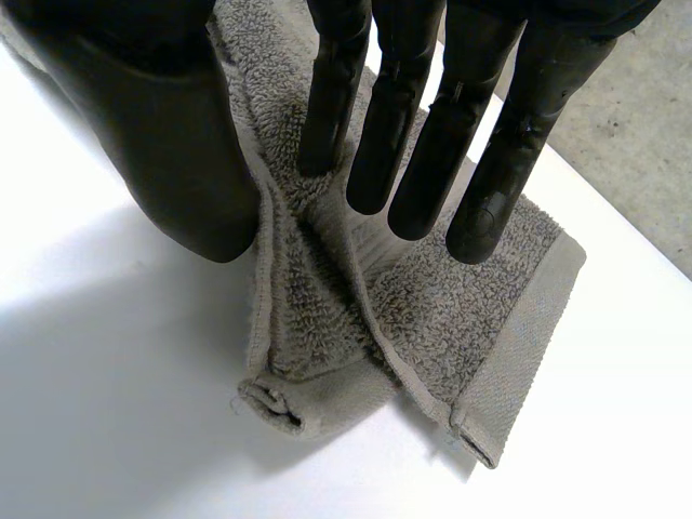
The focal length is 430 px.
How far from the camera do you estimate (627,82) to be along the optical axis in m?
0.57

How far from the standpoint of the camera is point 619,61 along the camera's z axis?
573 mm

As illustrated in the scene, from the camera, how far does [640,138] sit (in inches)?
22.81

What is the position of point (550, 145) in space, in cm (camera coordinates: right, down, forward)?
(31.8, -16.8, 64.6)

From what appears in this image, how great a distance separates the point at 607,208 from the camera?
588 mm

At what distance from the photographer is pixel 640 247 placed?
0.55 metres

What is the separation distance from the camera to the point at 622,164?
599 mm

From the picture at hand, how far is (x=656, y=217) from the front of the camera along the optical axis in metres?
0.59

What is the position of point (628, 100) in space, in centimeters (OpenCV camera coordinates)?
(39.2, -21.3, 57.7)

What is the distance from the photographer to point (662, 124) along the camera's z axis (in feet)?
1.84

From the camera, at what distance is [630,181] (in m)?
0.60

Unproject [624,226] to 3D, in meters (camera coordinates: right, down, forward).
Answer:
(0.380, -0.040, 0.569)
